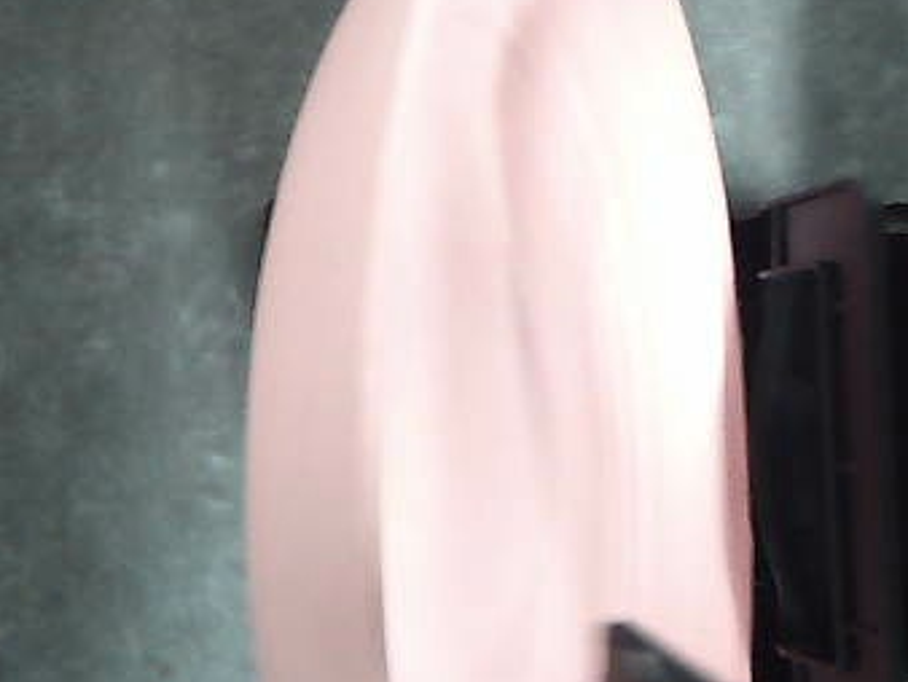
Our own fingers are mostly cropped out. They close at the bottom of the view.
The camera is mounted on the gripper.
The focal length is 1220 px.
Query: How far forward, along the gripper's axis, is the pink plate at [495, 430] from the tips of the jaws?
Result: 101 mm
Query: For the pink plate, what's the left/right correction for the gripper?
Result: 36 mm to the right
